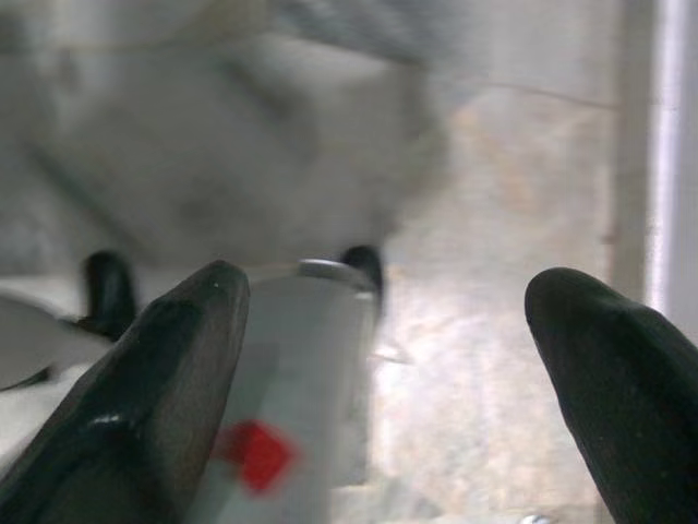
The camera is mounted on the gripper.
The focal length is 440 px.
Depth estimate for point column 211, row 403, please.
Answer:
approximately 7.5 cm
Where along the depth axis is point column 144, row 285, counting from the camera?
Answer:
approximately 64.4 cm
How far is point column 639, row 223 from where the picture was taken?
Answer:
approximately 54.7 cm
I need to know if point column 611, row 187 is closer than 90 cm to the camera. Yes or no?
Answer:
yes
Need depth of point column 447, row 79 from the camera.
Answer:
approximately 59.3 cm
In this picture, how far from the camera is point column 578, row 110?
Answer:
approximately 58.8 cm
